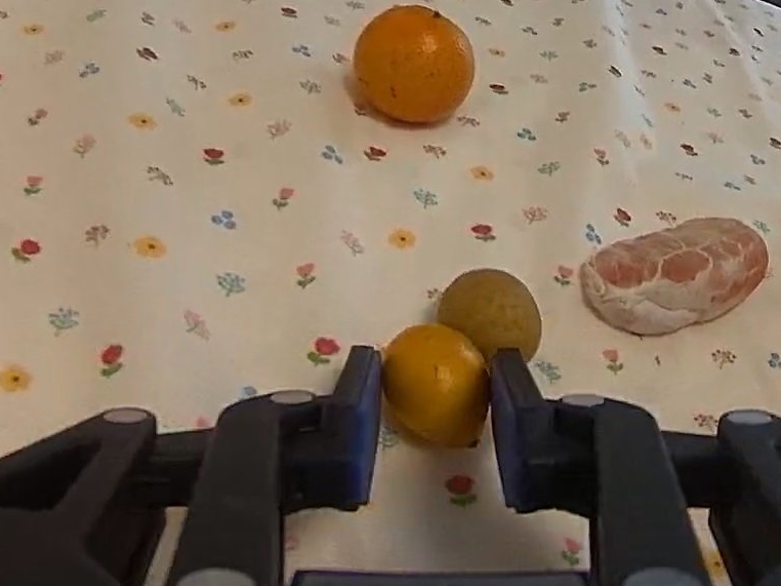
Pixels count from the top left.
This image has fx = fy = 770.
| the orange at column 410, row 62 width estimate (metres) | 0.042 |
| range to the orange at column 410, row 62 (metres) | 0.250 |
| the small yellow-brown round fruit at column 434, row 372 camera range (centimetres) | 14.8 |
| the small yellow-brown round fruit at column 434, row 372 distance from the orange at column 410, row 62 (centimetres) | 12.8 |
